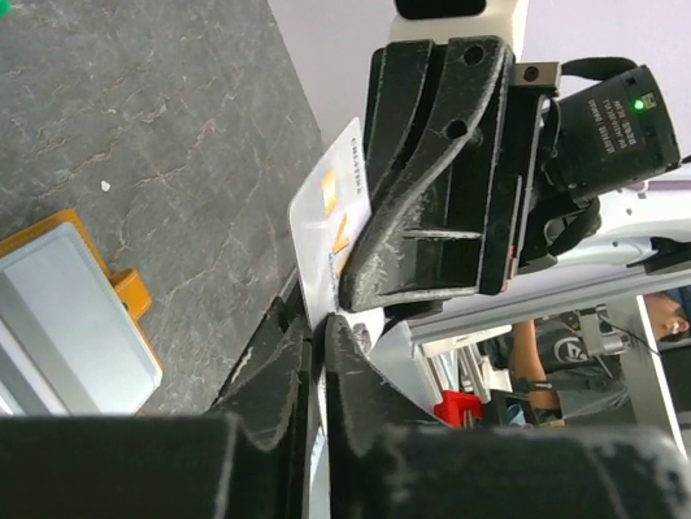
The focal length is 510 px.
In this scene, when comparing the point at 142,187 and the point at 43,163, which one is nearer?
the point at 43,163

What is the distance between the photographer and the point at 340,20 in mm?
684

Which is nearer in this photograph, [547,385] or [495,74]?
[495,74]

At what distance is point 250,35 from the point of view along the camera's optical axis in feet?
1.86

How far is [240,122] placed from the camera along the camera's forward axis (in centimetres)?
48.5

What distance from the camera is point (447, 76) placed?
0.655 feet

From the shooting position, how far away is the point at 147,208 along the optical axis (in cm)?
31.9

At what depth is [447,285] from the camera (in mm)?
205

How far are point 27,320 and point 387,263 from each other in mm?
152

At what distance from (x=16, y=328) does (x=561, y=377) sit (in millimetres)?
1617

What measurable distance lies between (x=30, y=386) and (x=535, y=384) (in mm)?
1506

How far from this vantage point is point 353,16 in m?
0.68

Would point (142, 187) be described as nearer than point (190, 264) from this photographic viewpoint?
Yes

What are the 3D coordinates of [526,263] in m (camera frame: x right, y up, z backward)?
(0.116, -0.003, -0.331)

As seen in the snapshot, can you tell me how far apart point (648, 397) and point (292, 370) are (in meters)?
1.15

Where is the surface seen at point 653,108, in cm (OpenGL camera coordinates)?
(14.6, 7.1, -24.6)

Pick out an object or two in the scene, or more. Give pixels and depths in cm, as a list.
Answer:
- card (331,230): 14.1 cm

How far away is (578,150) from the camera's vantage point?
0.26 meters
